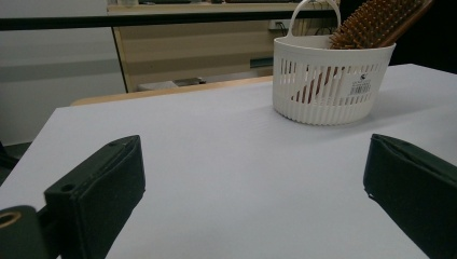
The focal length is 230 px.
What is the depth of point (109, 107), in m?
0.379
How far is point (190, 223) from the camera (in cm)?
18.2
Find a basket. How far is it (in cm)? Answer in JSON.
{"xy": [330, 81], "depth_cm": 28.3}
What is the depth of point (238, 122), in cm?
33.0
